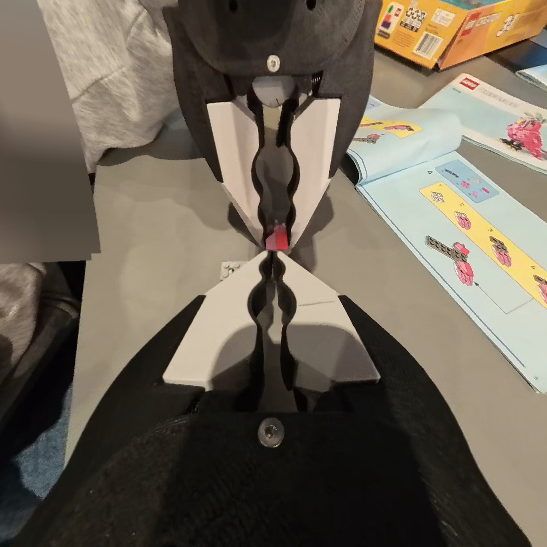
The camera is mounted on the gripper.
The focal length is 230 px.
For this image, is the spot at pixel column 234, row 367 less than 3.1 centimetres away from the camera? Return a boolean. false
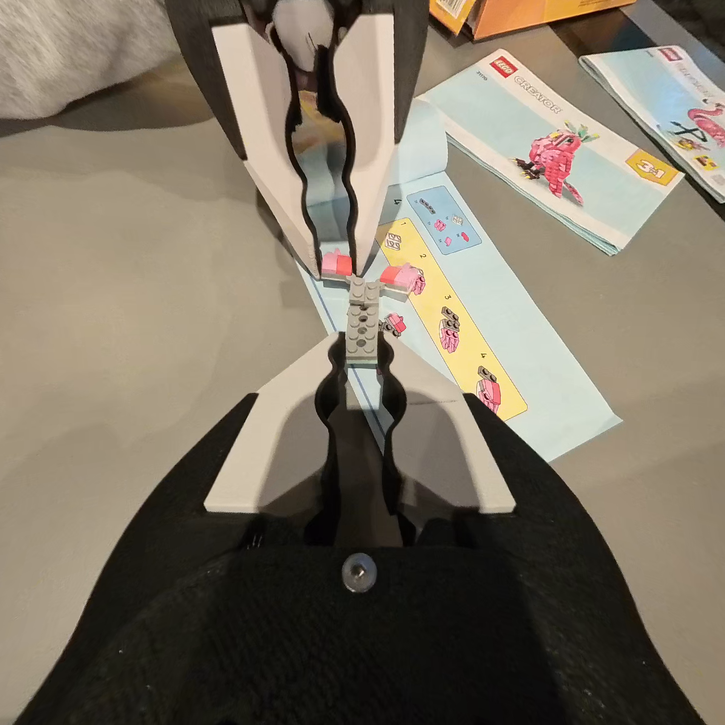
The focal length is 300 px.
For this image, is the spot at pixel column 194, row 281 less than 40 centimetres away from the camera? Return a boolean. true
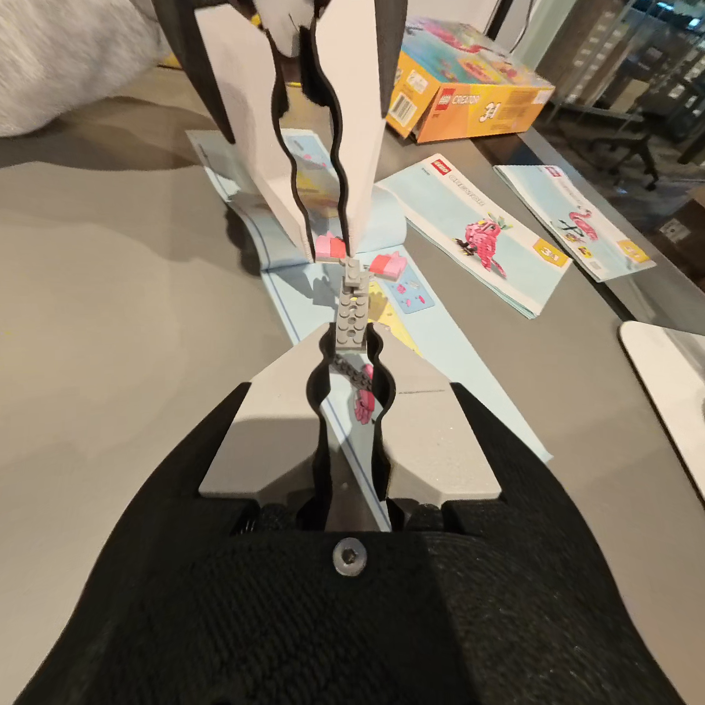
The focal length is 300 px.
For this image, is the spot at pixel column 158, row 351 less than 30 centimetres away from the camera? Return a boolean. true
